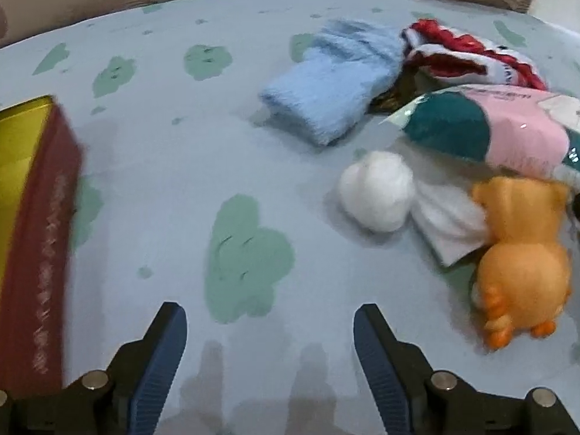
To slide the toy horizontally in the image until it touches the white ball, which way does the toy move, left or right?
Left.

Supposing the image were spun a quarter turn twice, would the white ball lie to the left or right of the toy?
Right.

